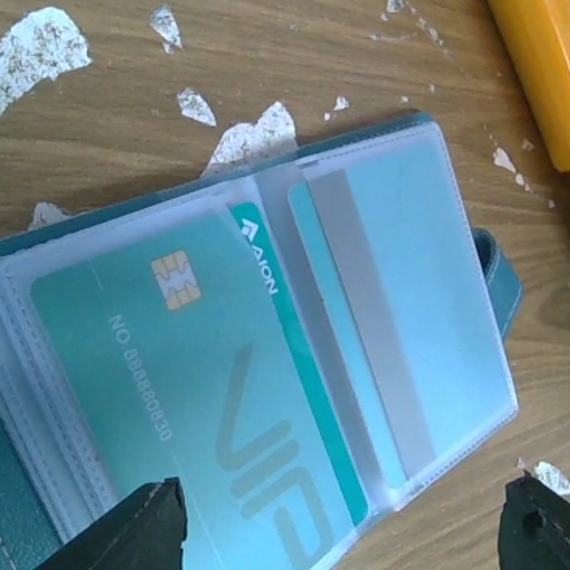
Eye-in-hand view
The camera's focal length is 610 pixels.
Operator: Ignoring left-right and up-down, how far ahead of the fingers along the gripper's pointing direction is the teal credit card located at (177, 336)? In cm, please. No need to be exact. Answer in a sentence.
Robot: Depth-wise, along the approach, the teal credit card located at (177, 336) lies in front of the fingers by 4 cm.
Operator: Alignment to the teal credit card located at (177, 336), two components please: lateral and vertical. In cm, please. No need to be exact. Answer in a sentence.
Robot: Lining up the fingers on the teal credit card located at (177, 336) means moving them 3 cm left and 1 cm up.
